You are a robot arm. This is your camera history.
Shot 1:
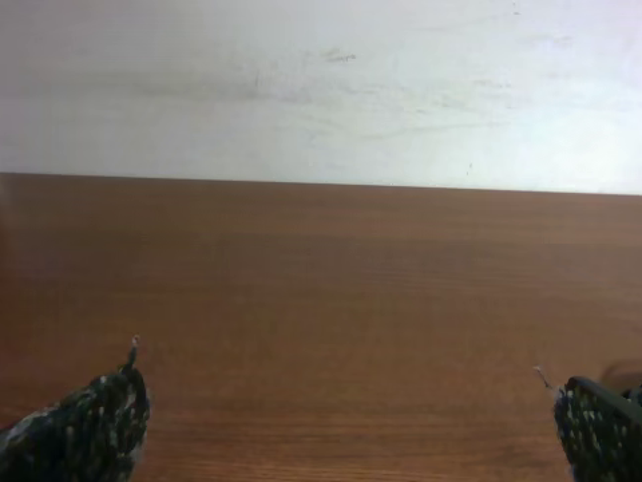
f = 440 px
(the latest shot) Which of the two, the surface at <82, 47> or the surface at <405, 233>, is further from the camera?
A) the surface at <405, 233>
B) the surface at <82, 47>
B)

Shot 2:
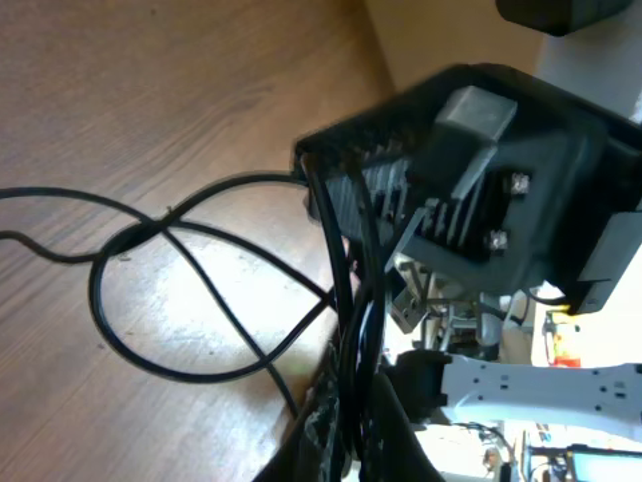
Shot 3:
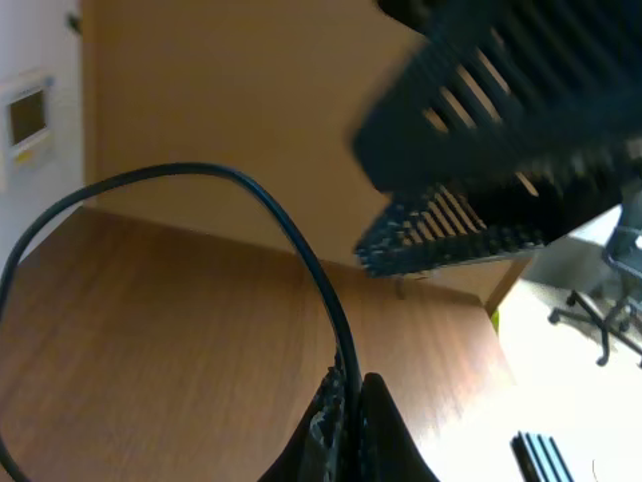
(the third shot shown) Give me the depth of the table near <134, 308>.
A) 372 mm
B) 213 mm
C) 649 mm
C)

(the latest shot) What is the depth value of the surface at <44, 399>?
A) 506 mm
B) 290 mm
A)

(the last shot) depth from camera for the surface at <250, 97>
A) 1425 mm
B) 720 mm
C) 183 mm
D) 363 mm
B)

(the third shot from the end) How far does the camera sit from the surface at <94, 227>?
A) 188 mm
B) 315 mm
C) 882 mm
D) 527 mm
D)

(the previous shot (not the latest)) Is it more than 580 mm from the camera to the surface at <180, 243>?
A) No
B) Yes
A)

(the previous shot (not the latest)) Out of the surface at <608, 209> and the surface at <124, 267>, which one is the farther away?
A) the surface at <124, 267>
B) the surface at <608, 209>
A)

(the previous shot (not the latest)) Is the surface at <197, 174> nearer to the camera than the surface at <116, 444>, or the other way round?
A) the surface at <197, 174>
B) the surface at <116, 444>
B)

